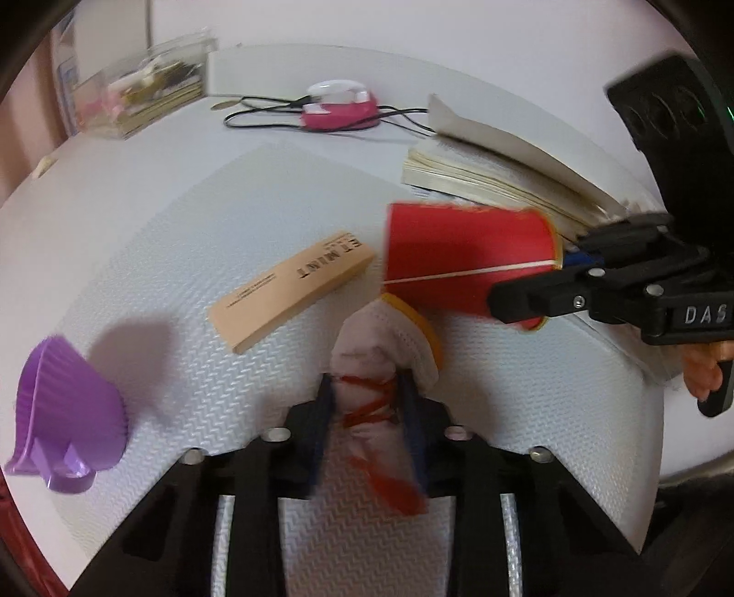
**Taking depth into account, what's the distance between the spot at (300,439) and the white sock at pixel (380,348) (centimeters)? Spell it out.**
five centimetres

**Under 8.2 centimetres from the camera, the white textured mat at pixel (183,229)?**
no

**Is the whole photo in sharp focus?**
No, the image is somewhat soft, and parts of it are blurry.

**The spot at (330,83) is further than the spot at (387,538) by how much (centimeters)? Spell it out.**
fourteen centimetres

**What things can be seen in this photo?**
There is a purple cup, a small tan box, a red cylindrical object, a white and red fabric item, a pink and white object with a black cable, a stack of papers or a book, a clear container and black grippers.

**Answer this for the image: the white sock at pixel (380,348) closer to the camera than the tan mint box at pixel (293,289)?**
yes

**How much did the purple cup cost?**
The photo doesn't show the cup's price, so I can't tell.

